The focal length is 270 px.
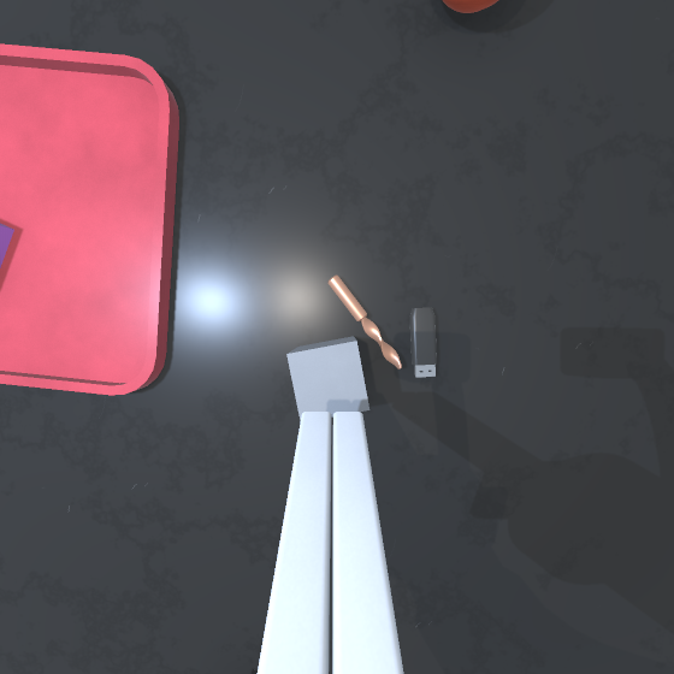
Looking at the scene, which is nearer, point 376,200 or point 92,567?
point 376,200

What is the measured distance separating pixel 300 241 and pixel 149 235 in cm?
10.7

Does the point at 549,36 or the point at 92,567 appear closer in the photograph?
the point at 549,36

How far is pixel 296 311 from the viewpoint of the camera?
0.194m

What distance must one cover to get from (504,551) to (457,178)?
280 mm

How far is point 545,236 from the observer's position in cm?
18.7

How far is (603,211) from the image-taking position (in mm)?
186

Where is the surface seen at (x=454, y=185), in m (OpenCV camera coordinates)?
(0.082, -0.106, 0.186)

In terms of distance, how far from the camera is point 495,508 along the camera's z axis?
20.1 cm

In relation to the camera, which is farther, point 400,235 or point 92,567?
point 92,567

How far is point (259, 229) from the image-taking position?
0.191 m

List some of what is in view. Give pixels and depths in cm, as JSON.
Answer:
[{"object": "plug", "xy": [423, 341], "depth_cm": 18.6}, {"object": "cube", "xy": [329, 377], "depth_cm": 15.5}]

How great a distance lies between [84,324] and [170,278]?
0.071 m

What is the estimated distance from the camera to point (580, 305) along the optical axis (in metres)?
0.190

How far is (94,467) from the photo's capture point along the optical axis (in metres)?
0.205

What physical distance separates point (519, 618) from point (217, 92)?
451mm

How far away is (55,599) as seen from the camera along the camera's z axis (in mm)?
214

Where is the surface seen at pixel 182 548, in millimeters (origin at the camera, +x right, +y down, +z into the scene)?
(-121, 166, 209)
